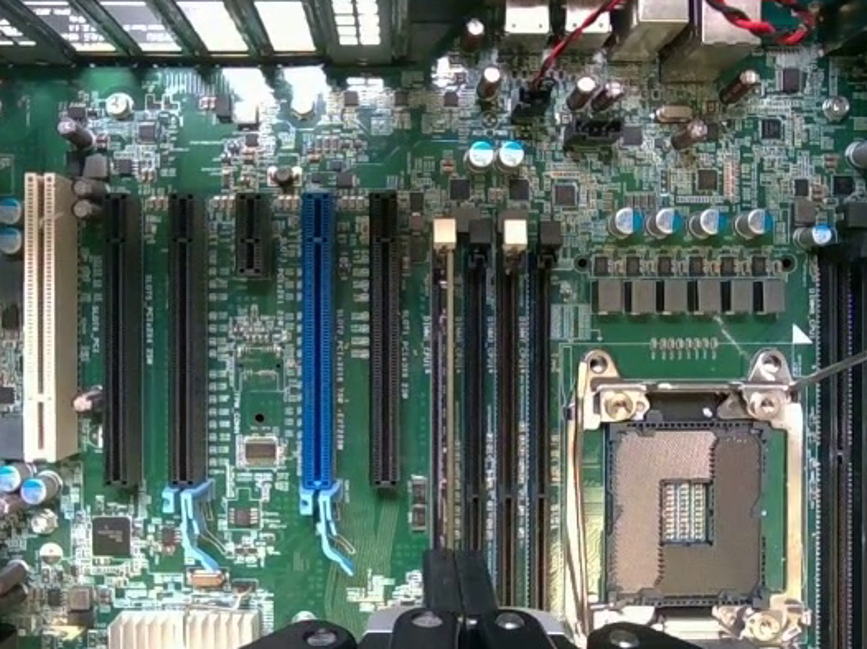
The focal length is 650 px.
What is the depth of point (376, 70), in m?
0.21
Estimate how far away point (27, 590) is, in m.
0.20
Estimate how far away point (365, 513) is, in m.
0.21
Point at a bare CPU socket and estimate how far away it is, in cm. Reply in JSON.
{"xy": [684, 493], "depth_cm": 20.5}
